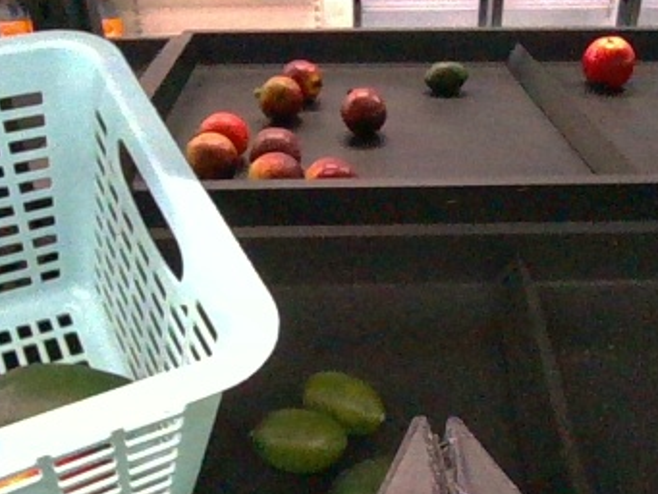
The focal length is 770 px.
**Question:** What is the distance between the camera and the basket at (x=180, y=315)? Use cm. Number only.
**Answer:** 38.8

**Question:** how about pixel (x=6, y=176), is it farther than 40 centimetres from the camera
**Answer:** yep

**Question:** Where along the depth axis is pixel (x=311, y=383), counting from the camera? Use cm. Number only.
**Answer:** 69.6

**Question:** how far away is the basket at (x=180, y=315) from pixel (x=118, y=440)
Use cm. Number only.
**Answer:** 9.8

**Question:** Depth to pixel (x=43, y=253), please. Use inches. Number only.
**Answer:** 21.4

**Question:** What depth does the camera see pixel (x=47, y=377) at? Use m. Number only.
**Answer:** 0.452

